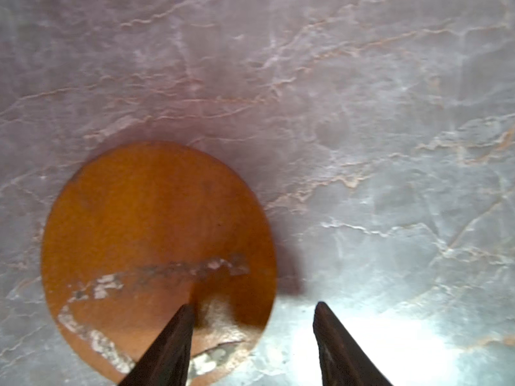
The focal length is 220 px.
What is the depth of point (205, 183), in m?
0.100
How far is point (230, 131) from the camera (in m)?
0.103
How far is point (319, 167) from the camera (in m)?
0.103
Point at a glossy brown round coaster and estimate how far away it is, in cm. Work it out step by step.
Position in the image: (154, 234)
Edges: (40, 263), (276, 263)
Apparent size = 276 - 40 = 236 px
Actual size ≈ 11.4 cm
Distance from the camera = focal length * actual size / apparent size = 220 * 11.4 / 236 = 10.6 cm
